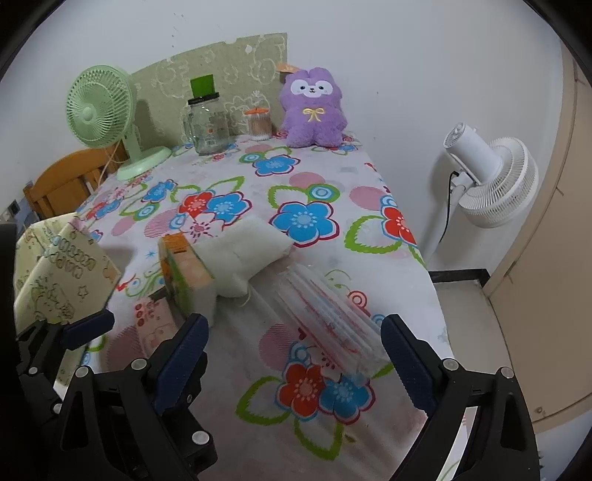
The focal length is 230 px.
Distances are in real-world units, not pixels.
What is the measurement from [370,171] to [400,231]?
15.8 centimetres

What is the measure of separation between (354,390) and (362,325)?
4.7cm

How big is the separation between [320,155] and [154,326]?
38.7 centimetres

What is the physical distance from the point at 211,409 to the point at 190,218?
236 millimetres

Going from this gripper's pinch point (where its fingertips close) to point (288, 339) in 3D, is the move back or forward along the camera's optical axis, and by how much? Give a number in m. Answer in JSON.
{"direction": "forward", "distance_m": 0.036}

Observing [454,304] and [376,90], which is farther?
[454,304]

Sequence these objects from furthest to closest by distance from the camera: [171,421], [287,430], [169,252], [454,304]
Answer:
[454,304]
[169,252]
[287,430]
[171,421]

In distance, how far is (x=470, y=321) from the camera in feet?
2.82

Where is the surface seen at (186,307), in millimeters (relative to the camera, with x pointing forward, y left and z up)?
(156, 81, -41)

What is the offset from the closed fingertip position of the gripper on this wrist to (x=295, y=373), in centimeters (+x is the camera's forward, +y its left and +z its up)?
(1.6, 0.0, -4.8)

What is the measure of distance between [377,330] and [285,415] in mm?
88

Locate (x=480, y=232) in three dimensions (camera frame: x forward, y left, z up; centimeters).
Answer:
(76.9, -83.7, 9.7)

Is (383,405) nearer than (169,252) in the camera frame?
Yes

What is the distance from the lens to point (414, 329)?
16.1cm

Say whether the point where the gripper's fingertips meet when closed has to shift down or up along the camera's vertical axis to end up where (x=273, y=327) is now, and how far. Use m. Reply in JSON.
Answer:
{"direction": "down", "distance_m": 0.022}

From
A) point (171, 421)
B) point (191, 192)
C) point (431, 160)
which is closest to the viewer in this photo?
point (171, 421)

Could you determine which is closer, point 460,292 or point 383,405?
point 383,405

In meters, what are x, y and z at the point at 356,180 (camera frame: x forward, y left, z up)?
(0.332, -0.096, 0.114)

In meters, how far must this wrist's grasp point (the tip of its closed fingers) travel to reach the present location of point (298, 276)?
0.06

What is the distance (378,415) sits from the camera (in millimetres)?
118

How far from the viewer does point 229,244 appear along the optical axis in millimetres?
203

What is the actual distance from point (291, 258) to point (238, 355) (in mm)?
106

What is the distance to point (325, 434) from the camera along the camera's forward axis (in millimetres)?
112

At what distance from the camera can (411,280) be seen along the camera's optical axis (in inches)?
7.70

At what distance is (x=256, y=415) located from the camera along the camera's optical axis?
0.12m

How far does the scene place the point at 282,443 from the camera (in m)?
0.11

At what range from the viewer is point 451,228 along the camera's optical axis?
0.78 meters
